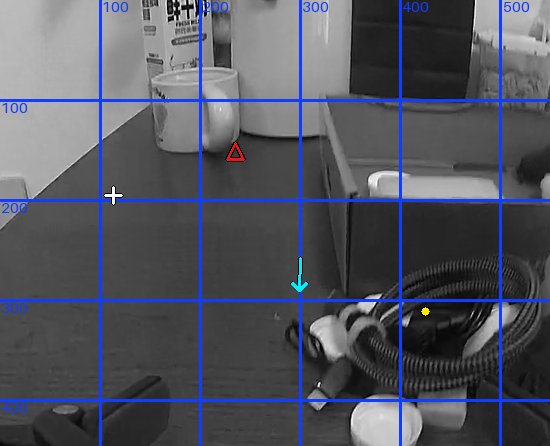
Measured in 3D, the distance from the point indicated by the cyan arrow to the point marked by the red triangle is 0.25 m.
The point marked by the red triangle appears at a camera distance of 0.50 m.
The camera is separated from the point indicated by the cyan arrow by 0.29 m.
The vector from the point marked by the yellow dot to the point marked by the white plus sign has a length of 0.30 m.
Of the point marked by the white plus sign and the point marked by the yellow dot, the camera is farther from the point marked by the white plus sign.
